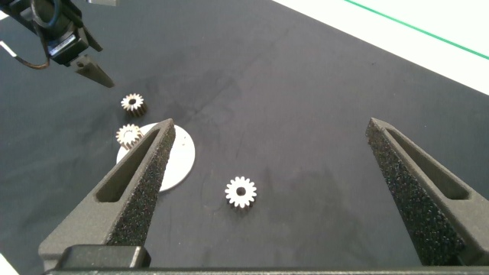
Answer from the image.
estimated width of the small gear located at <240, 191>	4.6 cm
